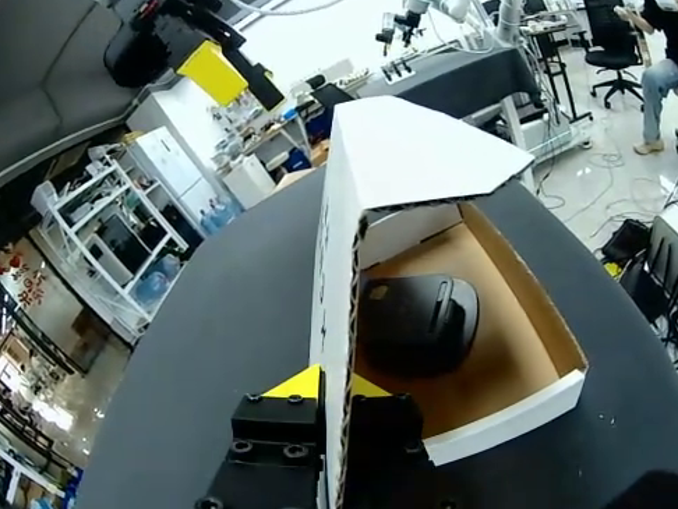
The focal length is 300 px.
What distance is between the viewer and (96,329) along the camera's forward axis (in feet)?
10.84

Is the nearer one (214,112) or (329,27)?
(329,27)

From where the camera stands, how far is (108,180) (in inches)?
111.63

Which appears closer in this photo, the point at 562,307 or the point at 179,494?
the point at 562,307

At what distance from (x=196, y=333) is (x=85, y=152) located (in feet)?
15.04

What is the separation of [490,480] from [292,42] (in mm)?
5112

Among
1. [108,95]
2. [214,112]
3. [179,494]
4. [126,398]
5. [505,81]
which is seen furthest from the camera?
[214,112]

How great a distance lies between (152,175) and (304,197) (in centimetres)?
400.6

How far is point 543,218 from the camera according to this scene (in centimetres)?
20.2

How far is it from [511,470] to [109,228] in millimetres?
3618

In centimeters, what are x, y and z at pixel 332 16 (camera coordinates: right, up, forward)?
(-5.4, 372.2, 347.9)

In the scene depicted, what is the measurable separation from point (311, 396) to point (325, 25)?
503.9cm

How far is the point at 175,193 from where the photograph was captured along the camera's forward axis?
3607mm

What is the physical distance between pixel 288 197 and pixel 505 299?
0.52m

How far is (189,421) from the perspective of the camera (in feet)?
0.78

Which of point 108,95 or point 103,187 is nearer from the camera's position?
point 103,187

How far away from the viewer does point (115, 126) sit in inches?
142.26

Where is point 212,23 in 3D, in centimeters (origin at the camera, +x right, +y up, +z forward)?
(-10.3, 19.6, 17.3)

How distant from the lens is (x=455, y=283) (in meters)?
0.20

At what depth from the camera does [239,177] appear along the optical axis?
3838mm

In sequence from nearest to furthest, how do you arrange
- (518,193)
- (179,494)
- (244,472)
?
1. (244,472)
2. (179,494)
3. (518,193)

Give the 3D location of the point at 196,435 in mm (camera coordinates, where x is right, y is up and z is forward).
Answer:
(-135, -173, 218)

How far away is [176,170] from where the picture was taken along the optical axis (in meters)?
3.78
